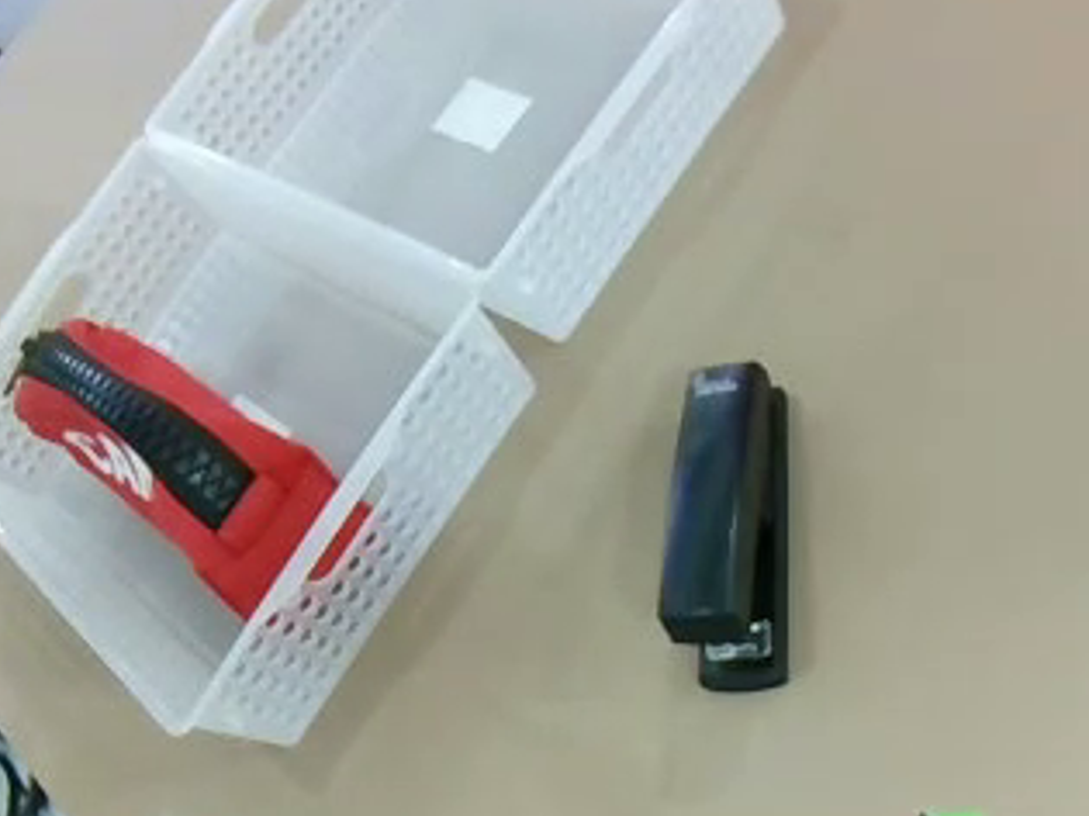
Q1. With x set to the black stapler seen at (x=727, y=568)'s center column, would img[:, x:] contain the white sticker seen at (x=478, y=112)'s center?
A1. no

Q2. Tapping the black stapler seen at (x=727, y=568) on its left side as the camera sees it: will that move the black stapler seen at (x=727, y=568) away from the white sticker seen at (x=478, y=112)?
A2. yes

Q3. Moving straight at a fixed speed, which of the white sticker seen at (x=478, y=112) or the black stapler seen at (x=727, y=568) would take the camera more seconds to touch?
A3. the white sticker

